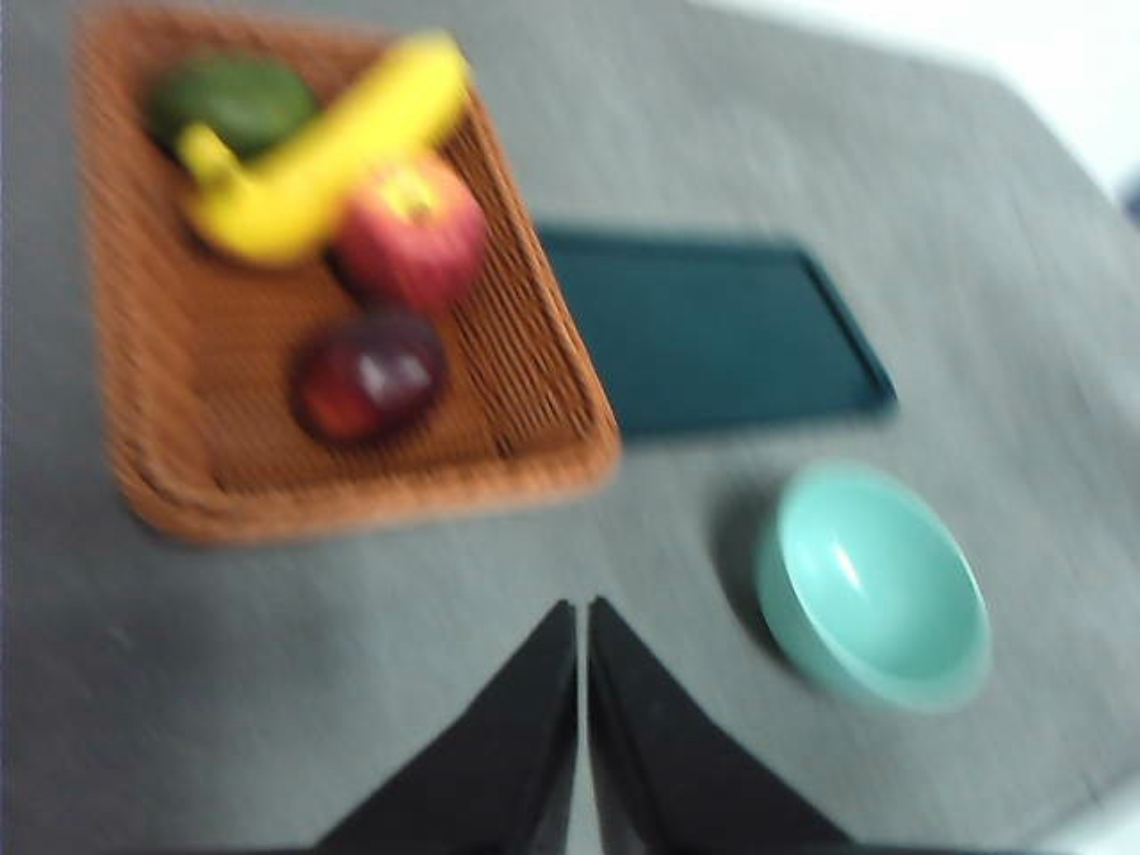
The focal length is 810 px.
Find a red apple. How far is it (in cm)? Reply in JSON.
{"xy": [414, 232], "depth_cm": 36.6}
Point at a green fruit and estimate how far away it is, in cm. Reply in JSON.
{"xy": [255, 102], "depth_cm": 38.9}
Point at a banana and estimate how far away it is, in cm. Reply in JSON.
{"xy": [268, 212], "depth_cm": 35.3}
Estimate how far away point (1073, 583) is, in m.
0.544
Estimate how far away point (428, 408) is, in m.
0.342
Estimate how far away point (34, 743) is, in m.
0.268
